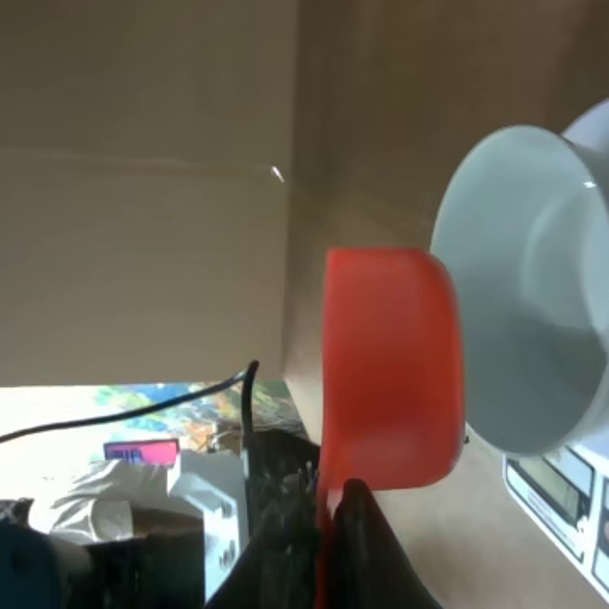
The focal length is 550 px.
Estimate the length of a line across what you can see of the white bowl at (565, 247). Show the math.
Actual size ≈ 9.8 cm
Edge pixels: (540, 130), (603, 428)
Size in the image = √((603 - 540)² + (428 - 130)²) = 305 px
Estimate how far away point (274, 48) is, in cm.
89.6
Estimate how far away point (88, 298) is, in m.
0.96
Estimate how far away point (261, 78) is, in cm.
90.8
